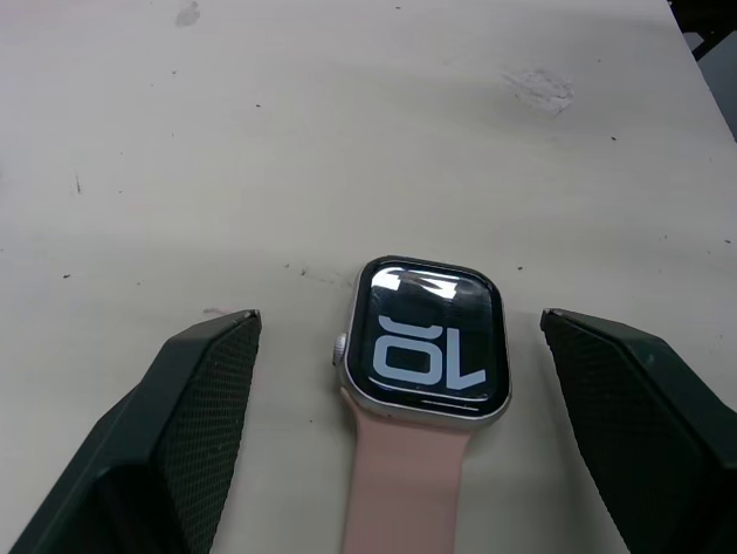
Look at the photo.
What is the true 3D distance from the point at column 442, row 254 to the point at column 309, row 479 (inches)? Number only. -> 2.5
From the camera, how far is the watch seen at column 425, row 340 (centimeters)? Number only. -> 9.6
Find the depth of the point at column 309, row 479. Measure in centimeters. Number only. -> 9.1
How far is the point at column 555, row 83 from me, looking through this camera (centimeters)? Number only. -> 17.3
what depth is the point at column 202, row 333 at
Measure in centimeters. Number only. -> 7.9
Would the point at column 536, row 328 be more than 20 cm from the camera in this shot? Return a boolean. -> False
